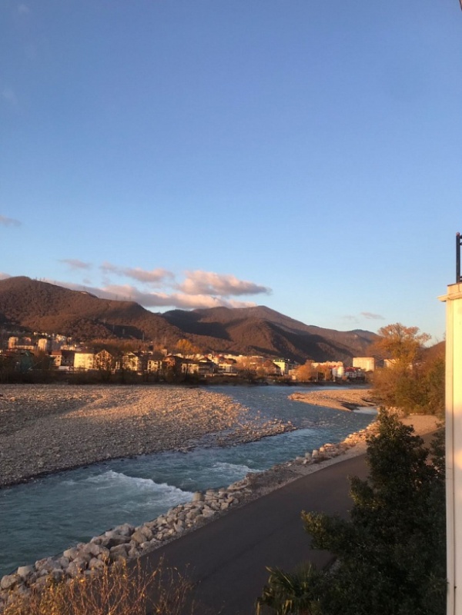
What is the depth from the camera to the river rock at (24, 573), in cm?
635.9
